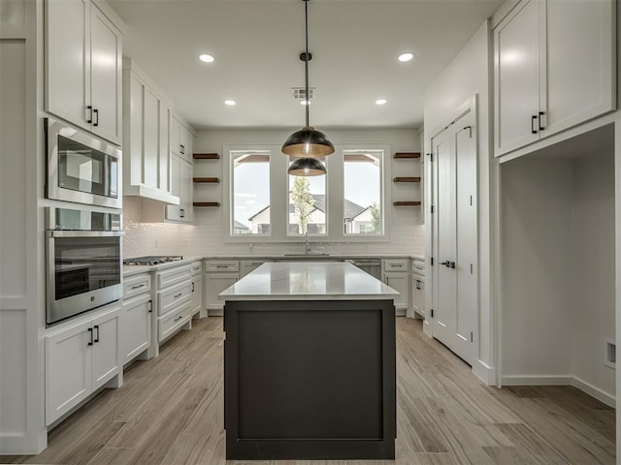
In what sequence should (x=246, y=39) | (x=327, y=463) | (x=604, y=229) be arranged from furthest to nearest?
(x=246, y=39) → (x=604, y=229) → (x=327, y=463)

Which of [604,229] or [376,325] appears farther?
[604,229]

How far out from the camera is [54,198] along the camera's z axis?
2.01 metres

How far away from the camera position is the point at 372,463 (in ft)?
5.99

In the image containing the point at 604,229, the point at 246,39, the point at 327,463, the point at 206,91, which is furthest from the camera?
the point at 206,91

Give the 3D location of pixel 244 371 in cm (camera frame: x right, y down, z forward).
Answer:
(-36, 74, 188)

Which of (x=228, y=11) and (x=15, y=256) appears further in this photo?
(x=228, y=11)

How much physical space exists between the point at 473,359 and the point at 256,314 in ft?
7.14

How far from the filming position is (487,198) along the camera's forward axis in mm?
2838

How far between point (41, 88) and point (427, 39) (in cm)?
294

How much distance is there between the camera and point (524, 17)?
243 centimetres

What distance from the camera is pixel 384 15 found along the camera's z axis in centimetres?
279

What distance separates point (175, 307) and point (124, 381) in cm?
116

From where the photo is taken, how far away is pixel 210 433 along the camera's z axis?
6.98ft

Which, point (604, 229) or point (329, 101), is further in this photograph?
point (329, 101)

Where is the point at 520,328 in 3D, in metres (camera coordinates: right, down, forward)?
(1.67, 0.77, 2.79)

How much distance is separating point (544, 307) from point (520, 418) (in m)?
0.95

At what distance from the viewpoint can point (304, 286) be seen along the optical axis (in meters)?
2.04

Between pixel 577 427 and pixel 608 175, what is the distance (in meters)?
1.69

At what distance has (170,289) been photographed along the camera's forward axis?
387cm

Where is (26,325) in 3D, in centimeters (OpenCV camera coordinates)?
(-153, 50, 189)

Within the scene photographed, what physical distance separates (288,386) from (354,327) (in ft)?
1.55

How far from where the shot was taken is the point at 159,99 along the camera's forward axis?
394 centimetres
